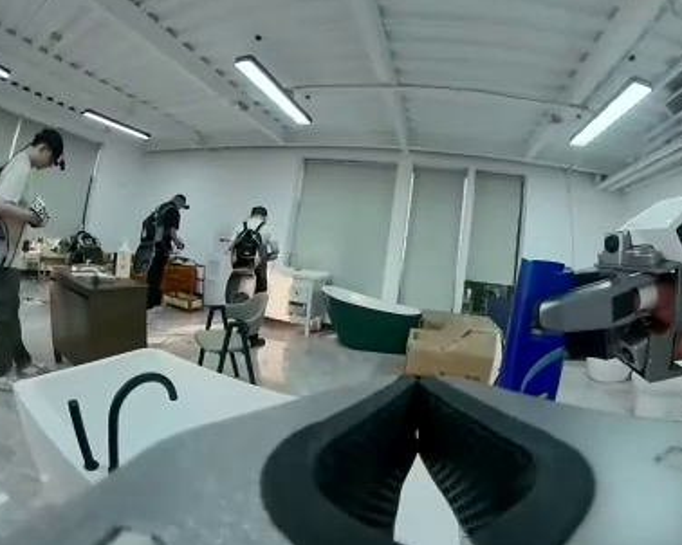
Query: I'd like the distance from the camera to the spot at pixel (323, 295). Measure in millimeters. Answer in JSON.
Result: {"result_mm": 3598}
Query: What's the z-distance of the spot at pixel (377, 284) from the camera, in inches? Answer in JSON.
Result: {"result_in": 158}
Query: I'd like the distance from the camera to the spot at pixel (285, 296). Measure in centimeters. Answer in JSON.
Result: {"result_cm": 382}
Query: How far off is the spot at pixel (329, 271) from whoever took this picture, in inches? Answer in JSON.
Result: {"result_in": 167}
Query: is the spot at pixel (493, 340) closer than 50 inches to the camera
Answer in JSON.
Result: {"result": false}
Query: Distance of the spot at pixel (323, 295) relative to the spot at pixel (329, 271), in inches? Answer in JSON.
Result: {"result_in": 28}
